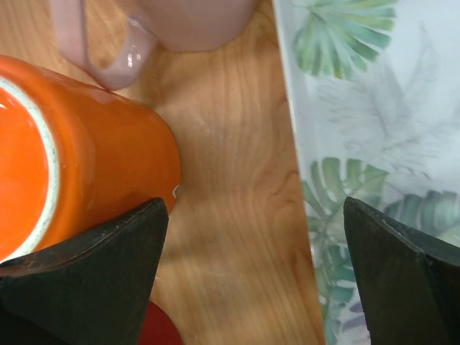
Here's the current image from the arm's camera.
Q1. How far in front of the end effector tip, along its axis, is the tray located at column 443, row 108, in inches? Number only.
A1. 1.8

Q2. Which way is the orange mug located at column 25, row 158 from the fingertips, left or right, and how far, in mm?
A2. 66 to the left

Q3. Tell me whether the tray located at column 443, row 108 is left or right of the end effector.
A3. right

